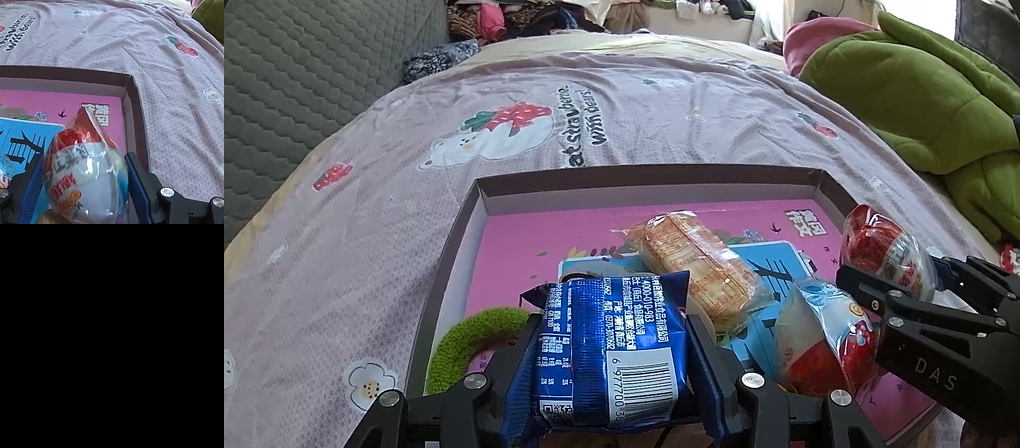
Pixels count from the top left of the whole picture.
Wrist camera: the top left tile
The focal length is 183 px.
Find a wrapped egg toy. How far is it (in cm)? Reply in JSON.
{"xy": [87, 176], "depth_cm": 8.7}
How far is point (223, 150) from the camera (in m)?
0.159
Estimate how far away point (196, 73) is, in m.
0.257
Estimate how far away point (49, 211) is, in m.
0.101
